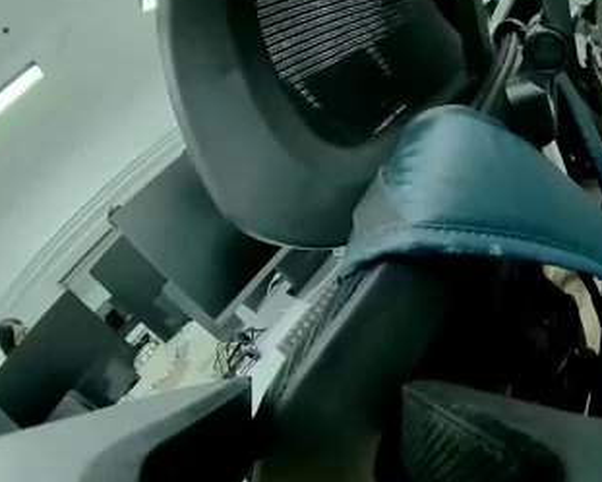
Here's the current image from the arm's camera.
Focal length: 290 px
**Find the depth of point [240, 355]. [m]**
0.662 m

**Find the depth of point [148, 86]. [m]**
2.895 m

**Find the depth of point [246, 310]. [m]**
0.824 m

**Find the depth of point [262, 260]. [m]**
0.620 m

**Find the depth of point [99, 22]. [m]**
2.094 m

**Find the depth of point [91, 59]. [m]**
2.312 m

